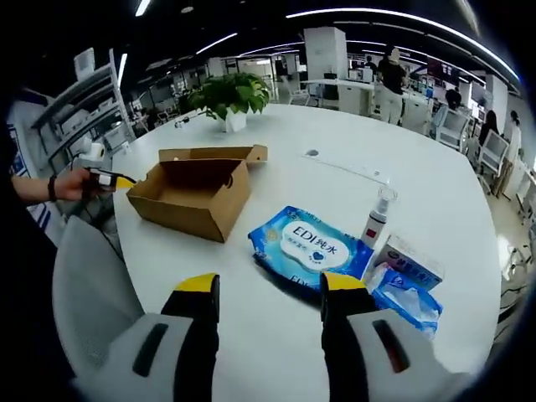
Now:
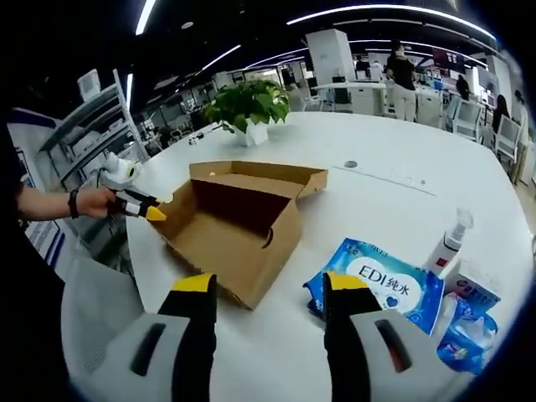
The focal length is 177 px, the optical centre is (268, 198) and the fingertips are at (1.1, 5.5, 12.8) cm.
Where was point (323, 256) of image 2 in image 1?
[266, 216]
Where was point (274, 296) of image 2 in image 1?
[226, 246]
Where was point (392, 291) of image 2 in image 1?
[319, 248]
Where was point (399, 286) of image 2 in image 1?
[327, 246]
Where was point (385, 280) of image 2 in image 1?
[315, 239]
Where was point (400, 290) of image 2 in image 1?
[328, 249]
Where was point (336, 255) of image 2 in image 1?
[276, 217]
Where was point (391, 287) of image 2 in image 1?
[319, 245]
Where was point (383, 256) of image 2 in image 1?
[317, 222]
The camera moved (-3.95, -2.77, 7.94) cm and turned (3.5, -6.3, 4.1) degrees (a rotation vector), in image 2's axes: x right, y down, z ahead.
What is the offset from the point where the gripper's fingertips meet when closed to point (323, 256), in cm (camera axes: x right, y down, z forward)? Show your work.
Same point in image 1: (266, 216)
Lens distortion: too large to triangulate
Depth by eye ≈ 26.2 cm
Right of the camera ≈ 8.8 cm
Down from the camera ≈ 9.4 cm
From the fingertips = (right, down, depth) − fingertips = (8.8, 9.4, 26.2) − (1.1, 5.5, 12.8) = (7.7, 3.9, 13.4) cm
Between the fingers? no
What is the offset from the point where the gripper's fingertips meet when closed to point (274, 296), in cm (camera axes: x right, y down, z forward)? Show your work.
Same point in image 1: (226, 246)
Lens distortion: too large to triangulate
Depth by eye ≈ 23.0 cm
Right of the camera ≈ 0.8 cm
Down from the camera ≈ 14.5 cm
From the fingertips = (right, down, depth) − fingertips = (0.8, 14.5, 23.0) − (1.1, 5.5, 12.8) = (-0.3, 9.0, 10.2) cm
Between the fingers? no
